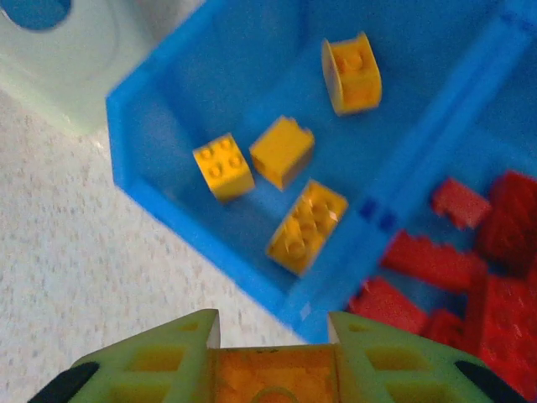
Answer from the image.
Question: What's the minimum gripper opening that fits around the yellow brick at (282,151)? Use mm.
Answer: 47 millimetres

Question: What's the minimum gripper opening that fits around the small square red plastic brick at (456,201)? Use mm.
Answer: 24 millimetres

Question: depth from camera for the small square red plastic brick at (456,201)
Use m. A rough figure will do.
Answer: 0.23 metres

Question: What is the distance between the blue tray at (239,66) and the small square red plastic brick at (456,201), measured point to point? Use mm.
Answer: 181 millimetres

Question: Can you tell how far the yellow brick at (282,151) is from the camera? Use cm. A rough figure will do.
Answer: 25 centimetres

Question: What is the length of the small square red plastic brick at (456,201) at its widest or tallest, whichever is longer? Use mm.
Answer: 34 millimetres

